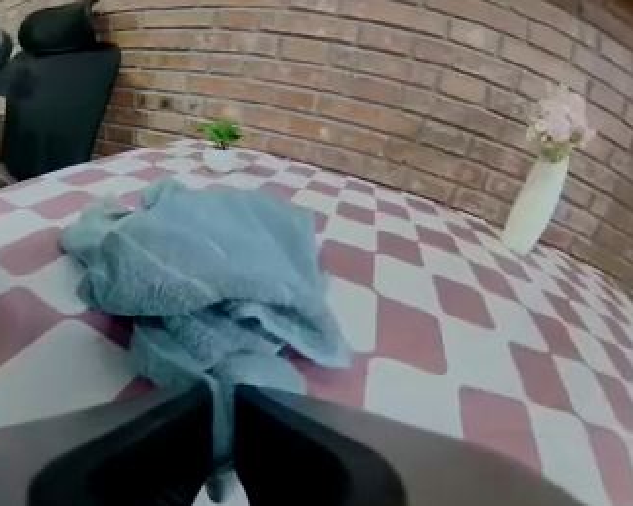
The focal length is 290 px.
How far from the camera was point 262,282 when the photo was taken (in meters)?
0.17

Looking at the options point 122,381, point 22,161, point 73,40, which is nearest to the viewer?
point 122,381

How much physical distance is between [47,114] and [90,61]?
22.1cm

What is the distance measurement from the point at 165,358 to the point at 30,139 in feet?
3.30

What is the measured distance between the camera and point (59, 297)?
16.6 cm

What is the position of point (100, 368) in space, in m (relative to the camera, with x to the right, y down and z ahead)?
(-0.126, 0.073, 0.139)

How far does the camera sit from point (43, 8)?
48.5cm

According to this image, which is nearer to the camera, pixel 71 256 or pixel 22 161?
pixel 71 256

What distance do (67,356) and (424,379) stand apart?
0.25 metres

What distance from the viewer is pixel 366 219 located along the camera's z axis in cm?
48.9

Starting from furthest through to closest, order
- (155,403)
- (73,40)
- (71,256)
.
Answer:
(73,40) > (71,256) > (155,403)

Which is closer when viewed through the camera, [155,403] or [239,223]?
[155,403]

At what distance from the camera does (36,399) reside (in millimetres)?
104

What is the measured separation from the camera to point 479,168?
685mm

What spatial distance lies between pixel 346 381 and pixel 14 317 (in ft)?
0.80

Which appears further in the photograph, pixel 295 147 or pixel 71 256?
pixel 295 147

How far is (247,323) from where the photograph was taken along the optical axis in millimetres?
158

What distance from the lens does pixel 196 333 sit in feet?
0.48

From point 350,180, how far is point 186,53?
559 mm

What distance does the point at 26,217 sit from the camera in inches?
8.98

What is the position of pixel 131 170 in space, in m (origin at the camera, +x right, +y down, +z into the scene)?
(-0.312, -0.145, 0.428)

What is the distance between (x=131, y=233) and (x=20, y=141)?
3.223ft

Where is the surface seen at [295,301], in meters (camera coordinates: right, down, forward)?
(-0.011, 0.028, 0.170)
